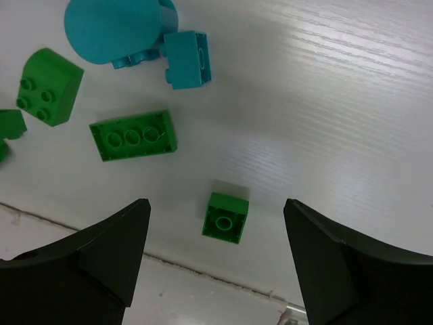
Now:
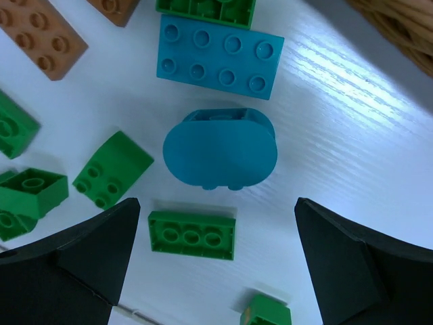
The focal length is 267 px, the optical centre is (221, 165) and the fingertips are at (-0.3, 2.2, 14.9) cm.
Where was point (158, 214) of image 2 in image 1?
[100, 122]
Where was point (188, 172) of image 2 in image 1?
[94, 46]
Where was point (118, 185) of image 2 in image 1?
[50, 93]
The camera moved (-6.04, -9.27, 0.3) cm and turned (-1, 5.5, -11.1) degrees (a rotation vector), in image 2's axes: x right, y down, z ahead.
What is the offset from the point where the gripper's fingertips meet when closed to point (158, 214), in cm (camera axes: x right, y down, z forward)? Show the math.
Match in image 1: (100, 122)
Lens distortion: small
Corrected for the turn = (100, 122) rotated by (1, -5.5, 11.1) degrees = (79, 89)
Disparity in y = 89 - 214 = -125 px
Pixels from centre = 89 - 165 = -76 px
Depth = (focal length * move down - pixels from centre * move ahead) / disparity = (267 * (-9.27) - (-76) * 0.3) / (-125) = (-2475.09 - (-22.8)) / (-125) = -2452.29 / (-125) = 19.6 cm
Right of the camera = (x - centre x) * depth / focal length = (158 - 221) * 19.6 / 267 = -4.6 cm
Down from the camera = (y - centre y) * depth / focal length = (214 - 165) * 19.6 / 267 = 3.6 cm
From the fingertips = (right, down, depth) - fingertips = (-4.6, 3.6, 19.6) - (-0.3, 2.2, 14.9) = (-4.3, 1.4, 4.7) cm
Between the fingers? no
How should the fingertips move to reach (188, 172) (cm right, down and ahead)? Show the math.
Match in image 1: (94, 46)
Lens distortion: small
Corrected for the turn = (94, 46) rotated by (1, -5.5, 11.1) degrees = (88, 8)
Disparity in y = 8 - 172 = -164 px
Pixels from centre = 8 - 165 = -157 px
Depth = (focal length * move down - pixels from centre * move ahead) / disparity = (267 * (-9.27) - (-157) * 0.3) / (-164) = (-2475.09 - (-47.1)) / (-164) = -2427.99 / (-164) = 14.8 cm
Right of the camera = (x - centre x) * depth / focal length = (188 - 221) * 14.8 / 267 = -1.8 cm
Down from the camera = (y - centre y) * depth / focal length = (172 - 165) * 14.8 / 267 = 0.4 cm
From the fingertips = (right, down, depth) - fingertips = (-1.8, 0.4, 14.8) - (-0.3, 2.2, 14.9) = (-1.5, -1.8, -0.1) cm
Between the fingers? maybe
